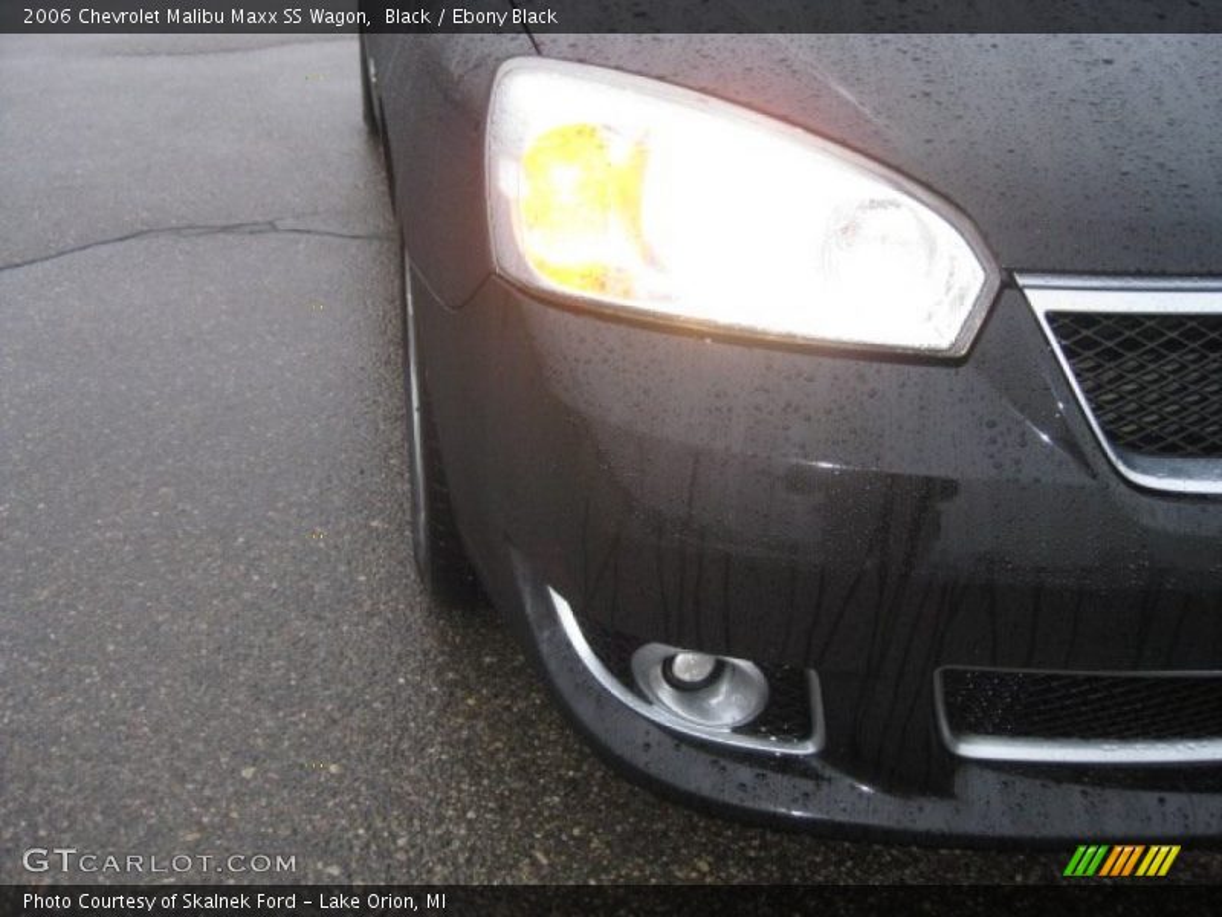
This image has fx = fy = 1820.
0.81 m: is the fog light housing at (x=700, y=685) farther than that from the camera?
Answer:
Yes.
What depth would a depth sensor at the camera report for the chrome trim strip at (x=675, y=722)? In meters, please.
Answer:
About 1.62 m.
how far away is the headlight lens at (x=721, y=216) from the camera in this shot
In meters, please.
Answer:
About 1.53 m.
I need to know if the car tire at (x=429, y=482) is closer than 3 m to the camera.
Answer:
Yes.
In this photo, does point (x=1179, y=697) lie less than 3.2 m from the point the shot was taken from?
Answer:
Yes.
What's the as-the-crow-flies distance from the car tire at (x=429, y=482) to the chrome trim strip at (x=675, y=722)? In meters, please.
Answer:
About 0.51 m.
Report the depth value at point (x=834, y=445). In meters, please.
Answer:
About 1.44 m.
Depth to point (x=301, y=627), please. In meters, please.
Answer:
About 2.15 m.
